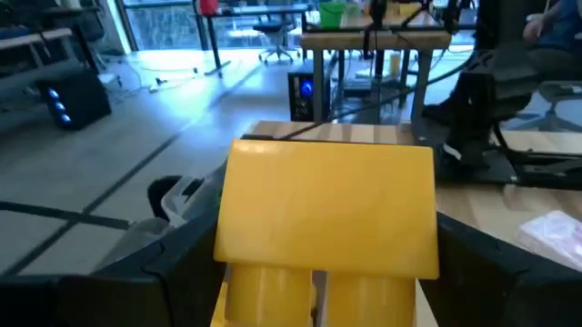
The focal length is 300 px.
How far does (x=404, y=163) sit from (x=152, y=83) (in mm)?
4565

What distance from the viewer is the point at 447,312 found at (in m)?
0.080

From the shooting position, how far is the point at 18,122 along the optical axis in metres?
3.171

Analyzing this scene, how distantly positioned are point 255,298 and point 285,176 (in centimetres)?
3.4

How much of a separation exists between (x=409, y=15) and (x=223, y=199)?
1785 mm

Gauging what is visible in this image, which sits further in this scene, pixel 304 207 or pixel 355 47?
pixel 355 47

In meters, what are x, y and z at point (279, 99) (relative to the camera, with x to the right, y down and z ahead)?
(-0.146, -0.734, 3.240)

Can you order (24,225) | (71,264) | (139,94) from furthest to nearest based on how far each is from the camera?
1. (139,94)
2. (24,225)
3. (71,264)

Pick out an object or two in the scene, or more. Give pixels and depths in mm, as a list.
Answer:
- yellow brick (327, 218): 81 mm

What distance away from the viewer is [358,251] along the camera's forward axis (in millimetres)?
78

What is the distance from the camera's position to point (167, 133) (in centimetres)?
272.9

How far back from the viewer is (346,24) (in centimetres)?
166.0

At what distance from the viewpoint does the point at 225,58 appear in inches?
188.58

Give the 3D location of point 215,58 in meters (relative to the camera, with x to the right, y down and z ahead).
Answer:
(-1.189, -1.646, 4.485)

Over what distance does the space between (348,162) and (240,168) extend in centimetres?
3.1

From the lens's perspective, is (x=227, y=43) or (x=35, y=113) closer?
(x=35, y=113)

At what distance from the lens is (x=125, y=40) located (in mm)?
5066

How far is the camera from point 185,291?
0.229 ft
